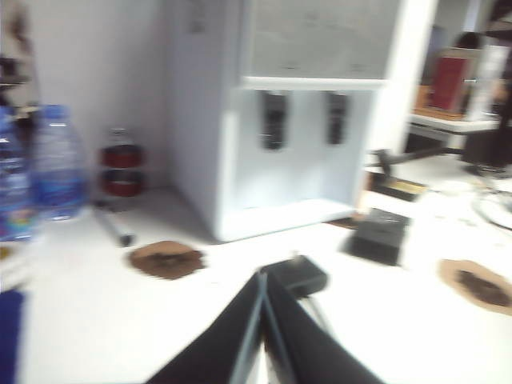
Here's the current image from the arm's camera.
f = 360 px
Checking the box against the sponge, the one with less depth is the box.
To grasp the sponge, the gripper must open about 6.1 centimetres.
A string stretched from the box located at column 298, row 274 to the sponge located at column 383, row 235 would measure 14.8 centimetres.
